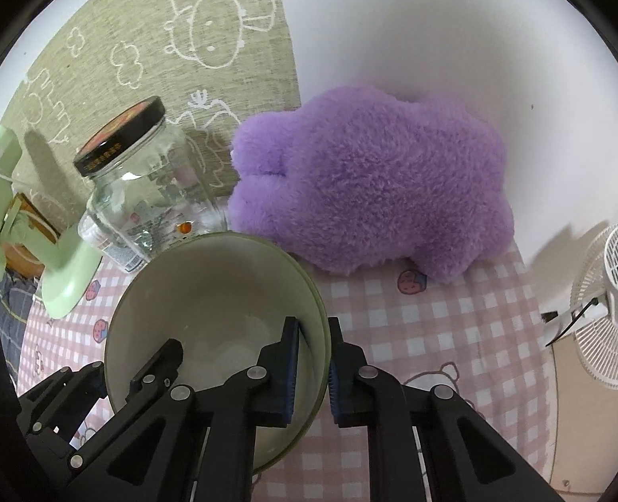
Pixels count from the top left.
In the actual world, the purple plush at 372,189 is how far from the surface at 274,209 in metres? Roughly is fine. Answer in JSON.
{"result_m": 0.07}
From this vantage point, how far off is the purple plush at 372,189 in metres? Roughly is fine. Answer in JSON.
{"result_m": 0.13}
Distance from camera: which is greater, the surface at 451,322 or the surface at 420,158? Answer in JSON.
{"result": "surface at 451,322"}
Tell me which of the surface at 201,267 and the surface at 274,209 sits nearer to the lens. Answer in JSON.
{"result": "surface at 201,267"}
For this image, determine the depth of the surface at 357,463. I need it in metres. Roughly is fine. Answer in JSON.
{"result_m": 0.11}
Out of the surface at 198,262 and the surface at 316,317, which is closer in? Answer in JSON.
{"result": "surface at 316,317"}
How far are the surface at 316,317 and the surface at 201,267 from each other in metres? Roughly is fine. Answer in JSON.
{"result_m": 0.08}
